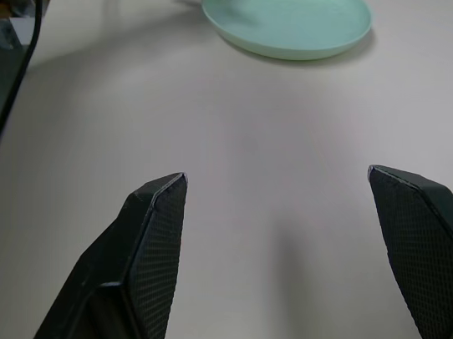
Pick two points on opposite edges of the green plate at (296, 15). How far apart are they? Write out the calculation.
Real span ≈ 19.0 cm
Edge pixels: (202, 4), (370, 25)
Span in the image = √((370 - 202)² + (25 - 4)²) = 169 px
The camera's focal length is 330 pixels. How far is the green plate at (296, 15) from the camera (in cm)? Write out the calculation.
Distance = focal length · real span / span in the image = 330 · 19.0 / 169 = 37.1 cm
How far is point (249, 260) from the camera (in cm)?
19.0
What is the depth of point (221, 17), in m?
0.374
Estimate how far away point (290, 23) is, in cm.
39.0
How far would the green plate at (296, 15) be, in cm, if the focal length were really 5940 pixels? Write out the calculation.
Distance = focal length · real span / span in the image = 5940 · 19.0 / 169 = 667.8 cm
